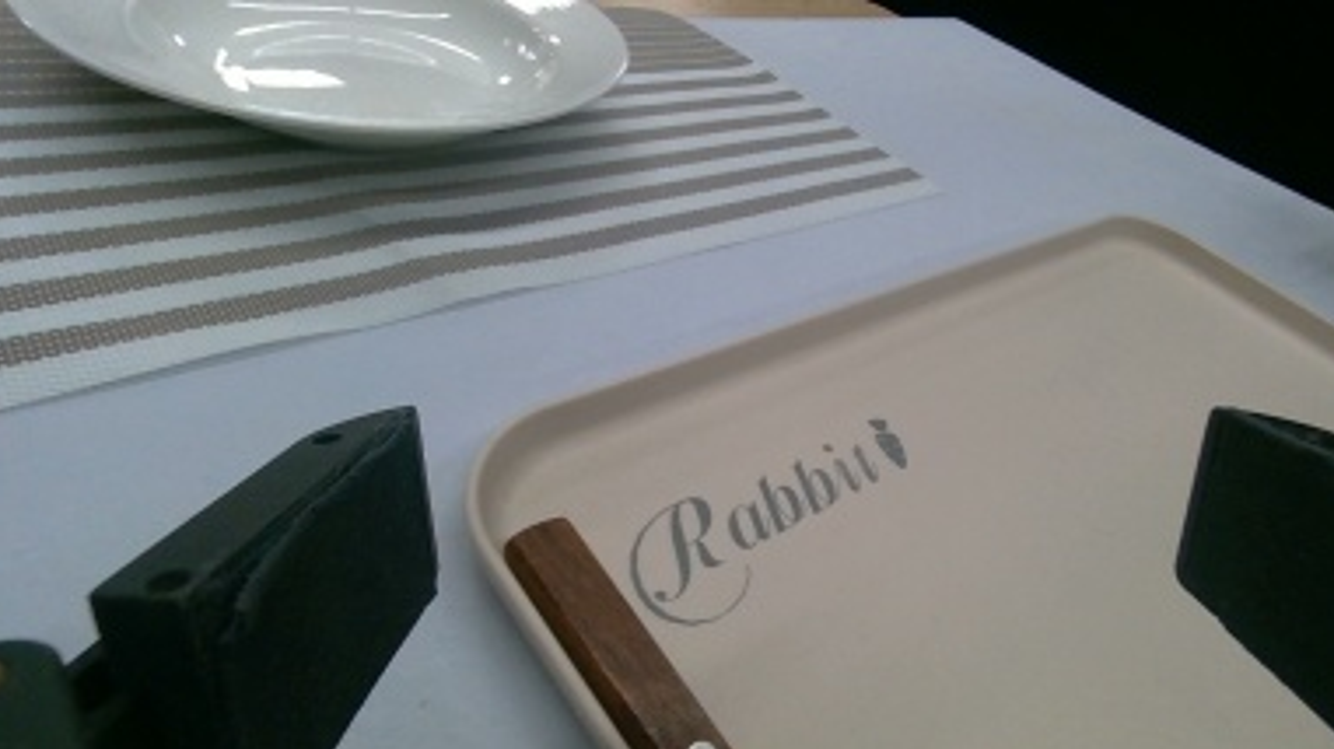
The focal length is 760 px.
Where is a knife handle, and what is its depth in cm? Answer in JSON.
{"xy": [638, 691], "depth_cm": 14.5}
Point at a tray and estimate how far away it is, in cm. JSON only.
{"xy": [1034, 579], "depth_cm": 20.6}
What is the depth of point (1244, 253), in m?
0.419
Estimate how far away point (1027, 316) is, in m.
0.305
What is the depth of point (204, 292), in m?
0.213
